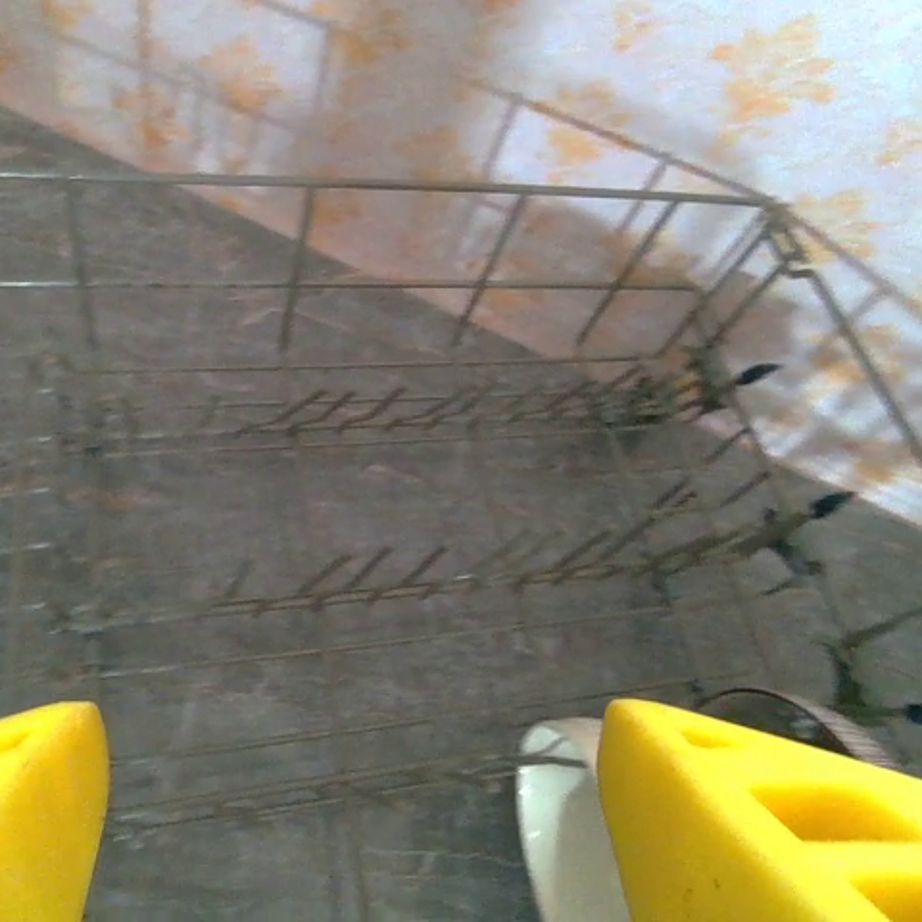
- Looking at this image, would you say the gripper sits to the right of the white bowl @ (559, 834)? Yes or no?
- no
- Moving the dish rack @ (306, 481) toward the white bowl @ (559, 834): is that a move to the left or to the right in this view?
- right
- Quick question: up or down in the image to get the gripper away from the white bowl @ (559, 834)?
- up
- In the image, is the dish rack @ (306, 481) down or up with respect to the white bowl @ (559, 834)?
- up
